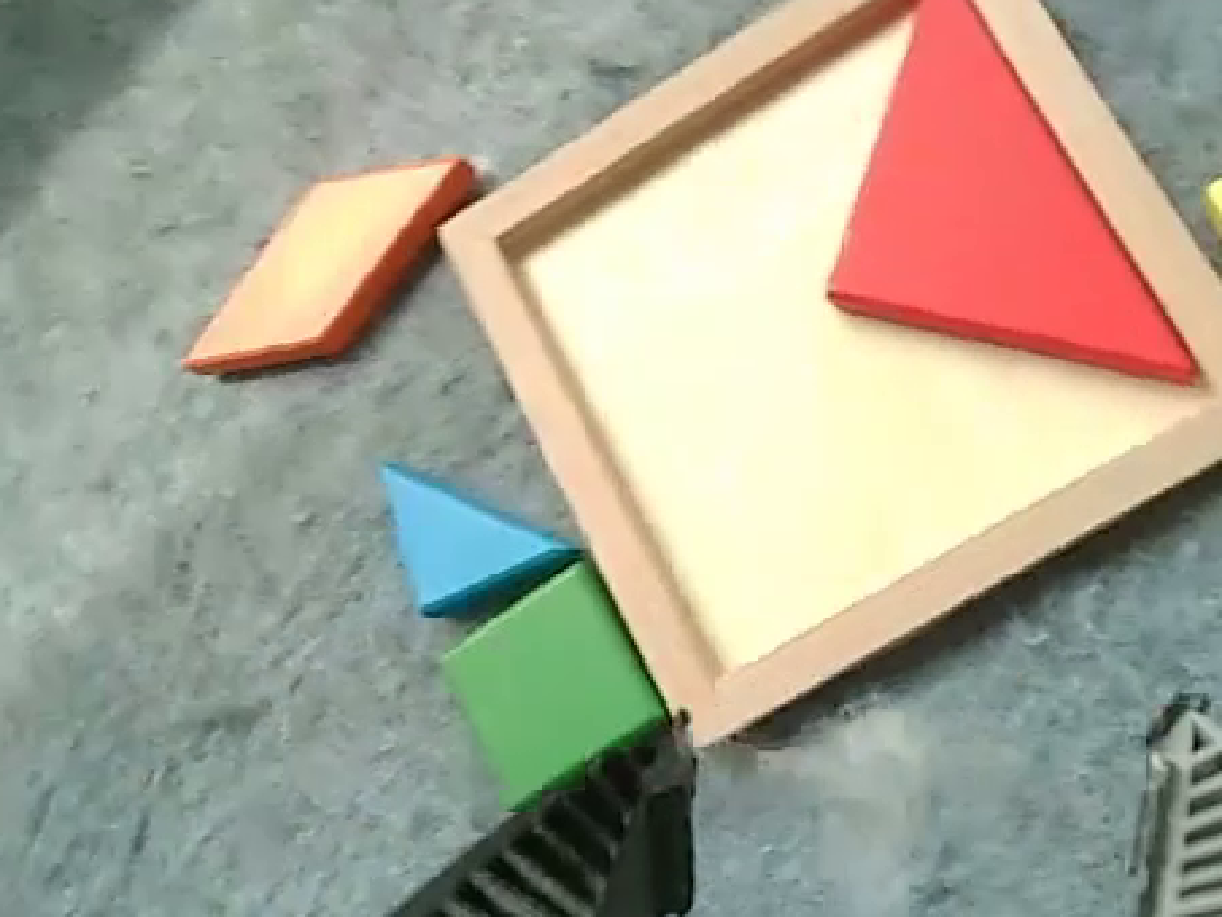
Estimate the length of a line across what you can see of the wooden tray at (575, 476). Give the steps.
Real size: about 12.1 cm
Opposite edges: (556, 478), (1137, 152)
Size in pixels = sqrt((1137 - 556)^2 + (478 - 152)^2) = 666 px
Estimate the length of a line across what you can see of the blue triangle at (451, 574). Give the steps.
Real size: about 2.4 cm
Opposite edges: (432, 616), (483, 506)
Size in pixels = sqrt((483 - 432)^2 + (616 - 506)^2) = 121 px
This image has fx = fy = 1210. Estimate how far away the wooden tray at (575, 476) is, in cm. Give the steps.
Distance from the camera = focal length * real size / size in pixels = 1210 * 12.1 / 666 = 22.0 cm
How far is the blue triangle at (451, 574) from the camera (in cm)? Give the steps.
Distance from the camera = focal length * real size / size in pixels = 1210 * 2.4 / 121 = 24.0 cm
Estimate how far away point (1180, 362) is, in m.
0.21
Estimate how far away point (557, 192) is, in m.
0.24
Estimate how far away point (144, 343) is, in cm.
27.5
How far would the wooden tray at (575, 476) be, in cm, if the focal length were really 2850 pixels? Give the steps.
Distance from the camera = focal length * real size / size in pixels = 2850 * 12.1 / 666 = 51.8 cm
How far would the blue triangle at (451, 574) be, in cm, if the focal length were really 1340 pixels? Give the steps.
Distance from the camera = focal length * real size / size in pixels = 1340 * 2.4 / 121 = 26.6 cm
